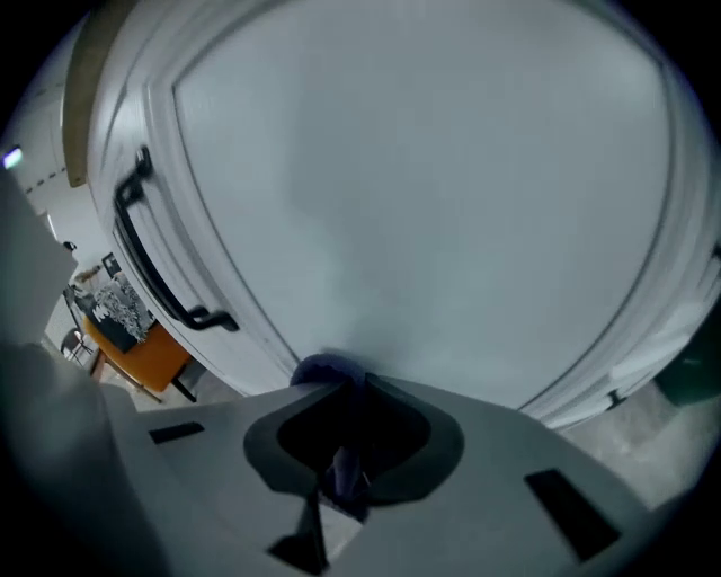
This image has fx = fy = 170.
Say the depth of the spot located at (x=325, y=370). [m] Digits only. 0.104
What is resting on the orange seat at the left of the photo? Something with a black and white pattern
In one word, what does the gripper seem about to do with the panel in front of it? Opening
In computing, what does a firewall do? Filters network traffic
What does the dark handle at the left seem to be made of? It seems to be made of black metal.
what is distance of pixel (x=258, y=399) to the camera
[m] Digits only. 0.070
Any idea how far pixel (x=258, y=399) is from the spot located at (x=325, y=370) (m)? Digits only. 0.045
